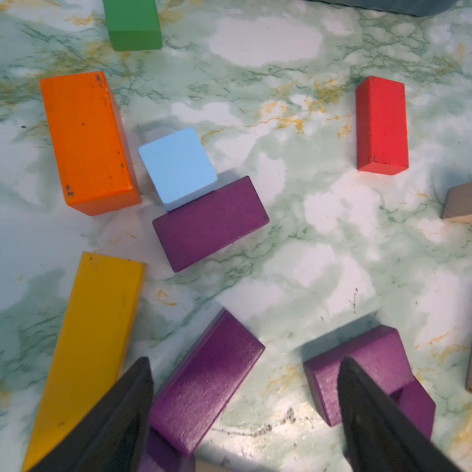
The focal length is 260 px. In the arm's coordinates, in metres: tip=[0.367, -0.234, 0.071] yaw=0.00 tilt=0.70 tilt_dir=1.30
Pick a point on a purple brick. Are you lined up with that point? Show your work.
Purple brick: at (205, 384)
Spot straight below the gripper: (221, 342)
Gap right in the image ≈ -0.008 m
Gap up in the image ≈ -0.019 m
Image right, in the arm's axes = (cos(yaw), sin(yaw)) = (cos(0.00), sin(0.00)) = (1.000, 0.000)
Image up, in the arm's axes = (-sin(yaw), cos(yaw)) = (0.000, 1.000)
Move = gap right × image right + gap up × image up = -0.008 × (1.000, 0.000) + (-0.019) × (0.000, 1.000) = (-0.008, -0.019) m
New position = tip + move = (0.367, -0.234) + (-0.008, -0.019) = (0.359, -0.253) m
Length of the move = √((-0.008)² + (-0.019)²) = 0.021 m
Lined up (within 0.02 m)? 0.021 ≥ 0.02, so no
